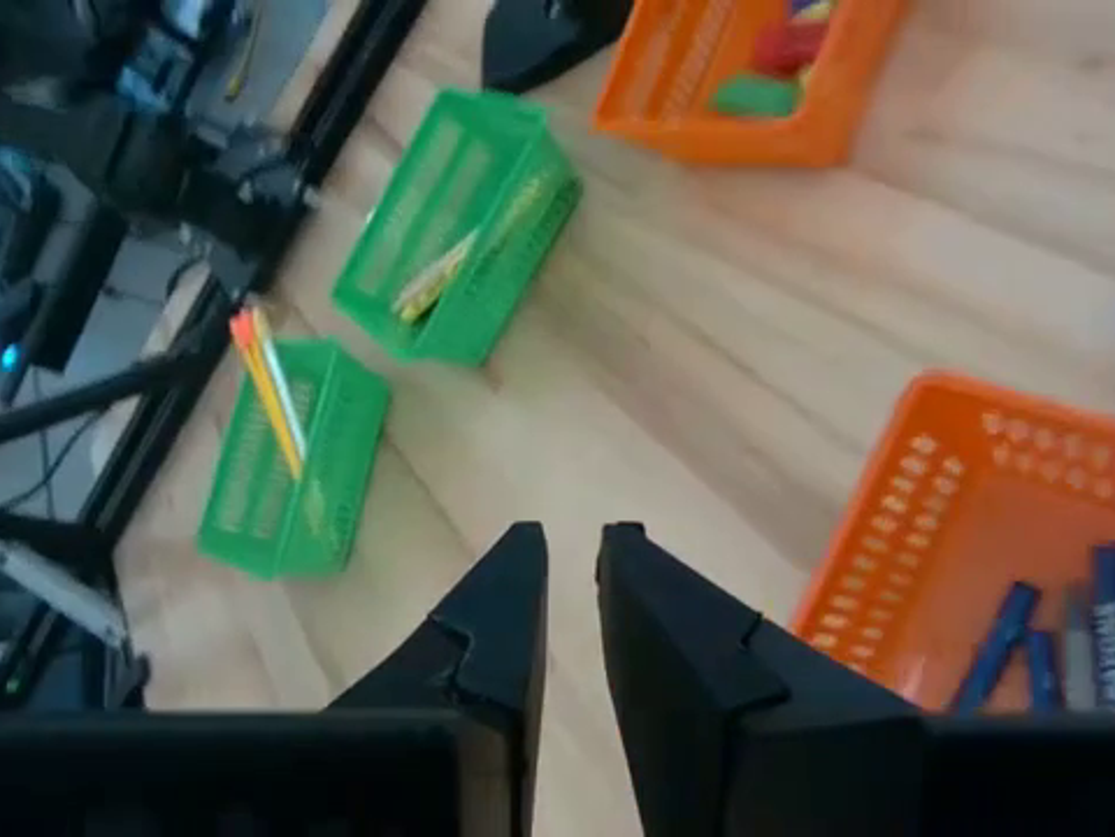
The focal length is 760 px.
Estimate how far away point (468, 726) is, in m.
0.04
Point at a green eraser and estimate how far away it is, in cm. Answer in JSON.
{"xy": [753, 94], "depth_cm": 35.7}
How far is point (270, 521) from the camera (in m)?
0.54
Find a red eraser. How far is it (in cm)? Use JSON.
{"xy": [788, 45], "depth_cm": 34.9}
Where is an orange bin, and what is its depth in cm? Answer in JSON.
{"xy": [1011, 480], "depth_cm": 25.0}
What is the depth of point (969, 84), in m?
0.30
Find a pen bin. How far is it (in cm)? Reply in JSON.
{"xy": [475, 175], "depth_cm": 49.0}
